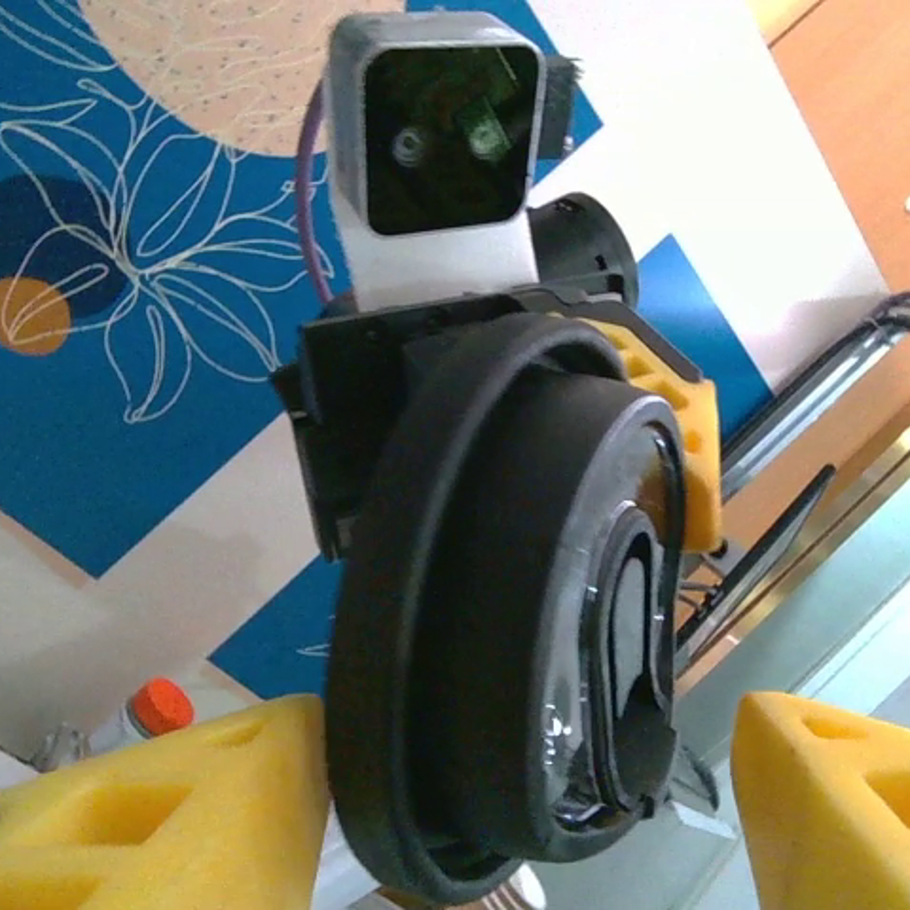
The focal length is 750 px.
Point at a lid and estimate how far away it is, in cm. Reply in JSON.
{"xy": [162, 706], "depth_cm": 62.6}
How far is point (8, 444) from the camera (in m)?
0.594
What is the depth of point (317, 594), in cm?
72.8
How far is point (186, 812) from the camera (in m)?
0.066
